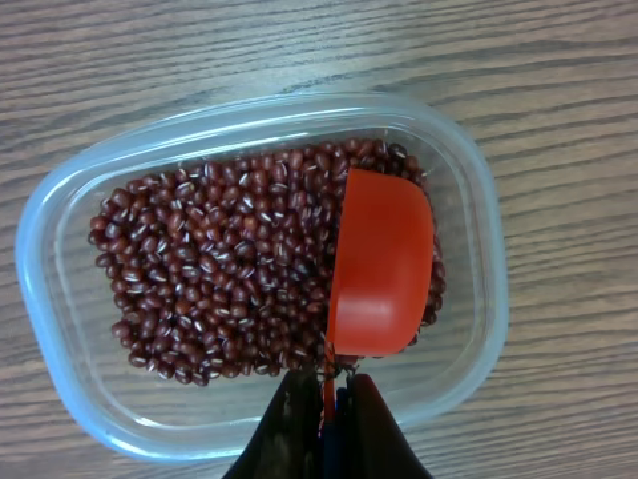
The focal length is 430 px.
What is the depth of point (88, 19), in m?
0.19
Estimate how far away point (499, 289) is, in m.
0.15
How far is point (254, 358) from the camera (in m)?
0.19
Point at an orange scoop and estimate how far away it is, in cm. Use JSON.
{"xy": [386, 241], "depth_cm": 12.7}
